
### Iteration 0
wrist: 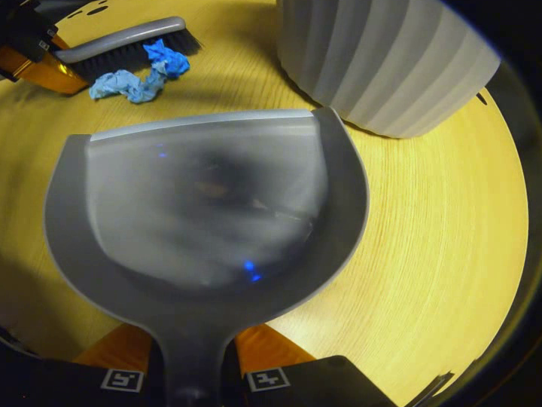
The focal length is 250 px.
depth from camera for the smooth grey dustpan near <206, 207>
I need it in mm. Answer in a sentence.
The smooth grey dustpan near <206, 207> sits 146 mm from the camera.
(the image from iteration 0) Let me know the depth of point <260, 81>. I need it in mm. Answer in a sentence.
The scene depth at point <260, 81> is 199 mm.

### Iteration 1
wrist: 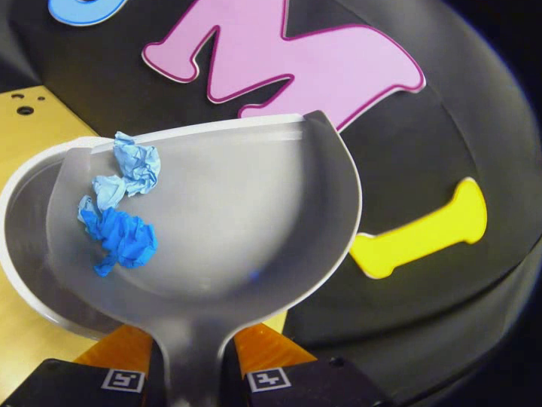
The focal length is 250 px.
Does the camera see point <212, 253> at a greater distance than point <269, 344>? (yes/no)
yes
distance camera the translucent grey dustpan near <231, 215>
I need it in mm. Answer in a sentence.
In camera coordinates, the translucent grey dustpan near <231, 215> has a depth of 159 mm.
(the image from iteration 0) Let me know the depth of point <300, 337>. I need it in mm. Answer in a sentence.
The estimated depth of point <300, 337> from the camera is 141 mm.
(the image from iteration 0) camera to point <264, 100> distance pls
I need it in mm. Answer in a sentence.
Seen from the camera, point <264, 100> lies at a depth of 191 mm.
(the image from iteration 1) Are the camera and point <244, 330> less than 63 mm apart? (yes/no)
no
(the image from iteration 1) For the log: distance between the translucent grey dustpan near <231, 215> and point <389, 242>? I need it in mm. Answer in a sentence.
A straight line from the translucent grey dustpan near <231, 215> to point <389, 242> would be 367 mm long.
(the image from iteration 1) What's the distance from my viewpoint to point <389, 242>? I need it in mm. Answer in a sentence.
Seen from the camera, point <389, 242> lies at a depth of 412 mm.
